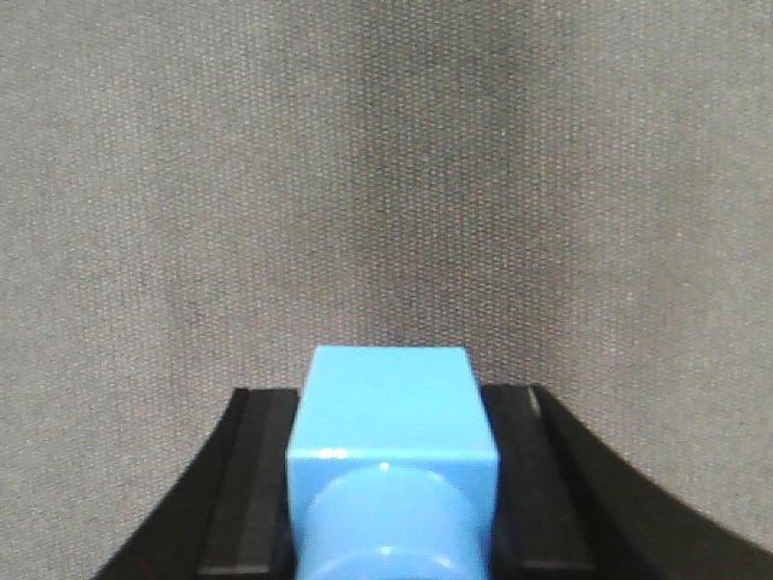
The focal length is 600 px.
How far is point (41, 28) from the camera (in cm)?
19.4
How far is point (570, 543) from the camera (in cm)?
7.6
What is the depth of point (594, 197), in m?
0.19
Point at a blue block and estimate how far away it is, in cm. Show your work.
Position in the image: (393, 458)
Edge pixels: (288, 463), (498, 463)
Size in the image = 498 − 288 = 210 px
Physical size ≈ 2.9 cm
Distance from the camera = focal length × physical size / size in the image = 600 × 2.9 / 210 = 8.3 cm
